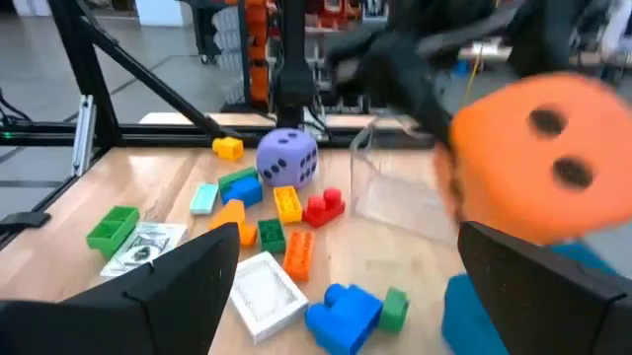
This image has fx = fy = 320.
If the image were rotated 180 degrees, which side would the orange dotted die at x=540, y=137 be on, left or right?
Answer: Left.
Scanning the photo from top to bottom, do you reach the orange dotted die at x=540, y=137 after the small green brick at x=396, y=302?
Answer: No.
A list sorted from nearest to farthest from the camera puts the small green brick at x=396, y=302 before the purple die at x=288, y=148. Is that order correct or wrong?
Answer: Correct.
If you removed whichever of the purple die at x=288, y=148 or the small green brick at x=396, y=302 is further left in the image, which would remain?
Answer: The small green brick.
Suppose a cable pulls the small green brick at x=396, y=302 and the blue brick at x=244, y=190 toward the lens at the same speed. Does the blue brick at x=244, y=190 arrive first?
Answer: No.
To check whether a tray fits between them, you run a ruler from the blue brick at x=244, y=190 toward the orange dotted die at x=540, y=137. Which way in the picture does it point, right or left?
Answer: Right.
